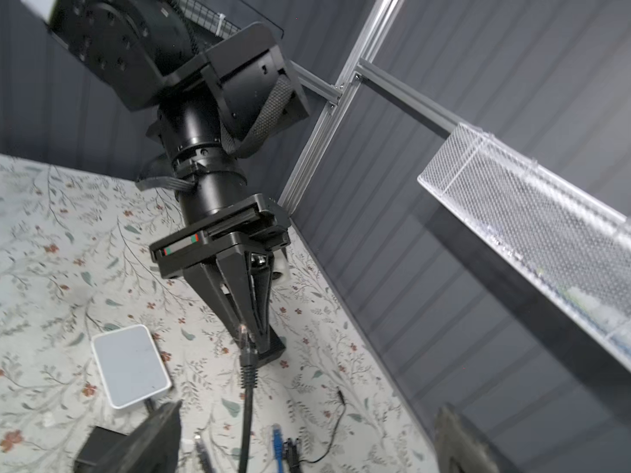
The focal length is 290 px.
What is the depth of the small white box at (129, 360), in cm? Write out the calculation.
Physical size ≈ 10.4 cm
Edge pixels: (120, 328), (142, 402)
Apparent size = sqrt((142 - 120)^2 + (402 - 328)^2) = 77 px
Distance from the camera = focal length * physical size / apparent size = 290 * 10.4 / 77 = 39.2 cm
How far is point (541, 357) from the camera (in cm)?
47.2
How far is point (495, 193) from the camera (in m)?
0.426
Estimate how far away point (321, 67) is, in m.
0.772
